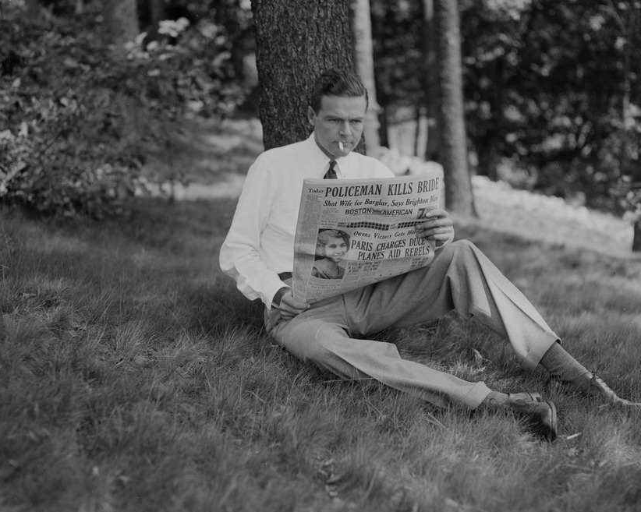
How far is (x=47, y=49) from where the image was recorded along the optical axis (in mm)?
5682

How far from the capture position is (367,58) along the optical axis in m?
8.26

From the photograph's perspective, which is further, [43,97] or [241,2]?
[241,2]

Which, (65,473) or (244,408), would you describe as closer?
(65,473)

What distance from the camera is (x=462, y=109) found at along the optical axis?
9.16m

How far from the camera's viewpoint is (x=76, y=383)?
277 centimetres

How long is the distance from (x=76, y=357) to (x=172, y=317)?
0.73 meters

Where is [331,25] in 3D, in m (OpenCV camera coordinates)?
(0.06, -1.37, 4.14)

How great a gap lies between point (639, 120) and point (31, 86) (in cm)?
588

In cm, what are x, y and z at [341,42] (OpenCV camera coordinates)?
(12, -128, 419)

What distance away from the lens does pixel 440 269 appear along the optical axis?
332cm

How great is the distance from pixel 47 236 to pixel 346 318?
251 cm

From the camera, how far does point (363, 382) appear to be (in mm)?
3138

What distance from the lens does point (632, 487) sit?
8.98 ft

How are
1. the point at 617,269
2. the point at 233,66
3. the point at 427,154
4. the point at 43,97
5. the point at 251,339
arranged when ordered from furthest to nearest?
the point at 233,66 → the point at 427,154 → the point at 617,269 → the point at 43,97 → the point at 251,339

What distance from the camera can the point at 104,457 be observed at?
2.51m

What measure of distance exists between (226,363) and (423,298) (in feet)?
3.24

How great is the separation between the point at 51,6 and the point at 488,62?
1525 cm

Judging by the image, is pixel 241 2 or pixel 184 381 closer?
pixel 184 381

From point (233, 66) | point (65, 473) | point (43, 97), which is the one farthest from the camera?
point (233, 66)

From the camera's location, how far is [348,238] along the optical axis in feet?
9.87

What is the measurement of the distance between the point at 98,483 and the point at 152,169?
5.21 meters

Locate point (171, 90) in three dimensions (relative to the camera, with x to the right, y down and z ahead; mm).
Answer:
(-1311, -1452, 6129)
